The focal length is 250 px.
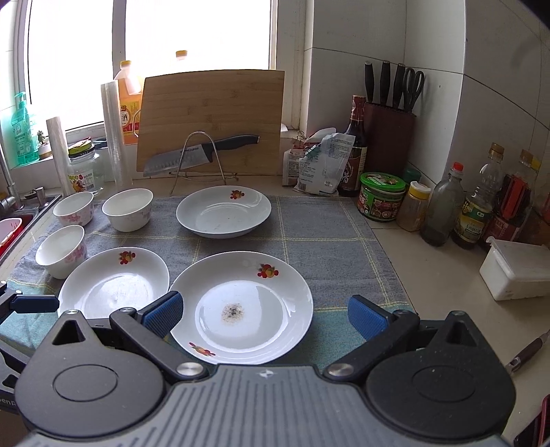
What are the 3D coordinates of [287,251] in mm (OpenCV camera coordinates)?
(35, 27, 425)

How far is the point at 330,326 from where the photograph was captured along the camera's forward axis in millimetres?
306

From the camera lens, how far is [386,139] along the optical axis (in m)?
0.518

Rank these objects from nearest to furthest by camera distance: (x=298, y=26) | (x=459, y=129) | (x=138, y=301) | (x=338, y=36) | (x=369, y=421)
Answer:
(x=369, y=421) → (x=138, y=301) → (x=459, y=129) → (x=338, y=36) → (x=298, y=26)

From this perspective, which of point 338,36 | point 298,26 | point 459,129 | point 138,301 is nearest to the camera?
point 138,301

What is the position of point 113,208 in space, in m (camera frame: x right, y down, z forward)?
(-0.316, -0.056, 0.461)

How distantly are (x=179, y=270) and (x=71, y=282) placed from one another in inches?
7.09

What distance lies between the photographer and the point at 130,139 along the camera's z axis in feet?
1.967

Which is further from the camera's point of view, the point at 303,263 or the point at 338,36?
the point at 338,36

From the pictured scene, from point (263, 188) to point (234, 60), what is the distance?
41.2 cm

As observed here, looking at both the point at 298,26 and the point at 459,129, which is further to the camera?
the point at 298,26

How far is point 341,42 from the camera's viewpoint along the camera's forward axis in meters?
0.476

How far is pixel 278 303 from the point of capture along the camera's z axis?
0.328 meters

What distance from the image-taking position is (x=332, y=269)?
39.3cm

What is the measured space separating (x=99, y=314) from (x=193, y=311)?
14.2 centimetres

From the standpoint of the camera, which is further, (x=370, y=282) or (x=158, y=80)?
(x=158, y=80)

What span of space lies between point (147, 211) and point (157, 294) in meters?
0.192

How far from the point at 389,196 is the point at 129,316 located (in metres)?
0.504

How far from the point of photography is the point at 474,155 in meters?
0.372

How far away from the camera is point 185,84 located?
0.513m

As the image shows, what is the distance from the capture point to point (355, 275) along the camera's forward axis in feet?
1.251

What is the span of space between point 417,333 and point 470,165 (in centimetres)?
50.9

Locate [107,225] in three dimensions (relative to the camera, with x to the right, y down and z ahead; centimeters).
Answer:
(-33.3, -2.1, 46.1)
